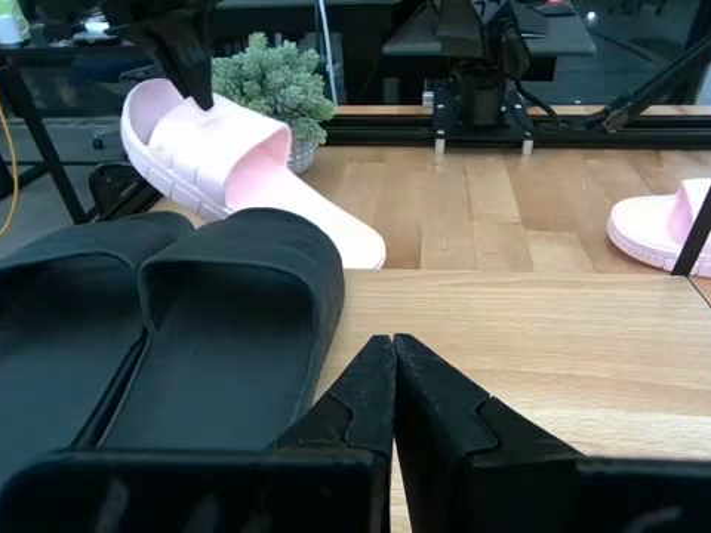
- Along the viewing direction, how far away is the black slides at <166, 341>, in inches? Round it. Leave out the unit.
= 9
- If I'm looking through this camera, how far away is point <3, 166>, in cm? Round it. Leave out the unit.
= 264
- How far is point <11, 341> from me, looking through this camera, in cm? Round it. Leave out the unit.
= 24
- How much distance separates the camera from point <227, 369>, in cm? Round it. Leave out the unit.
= 22
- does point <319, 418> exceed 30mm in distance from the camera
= Yes
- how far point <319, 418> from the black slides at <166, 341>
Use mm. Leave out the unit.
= 188
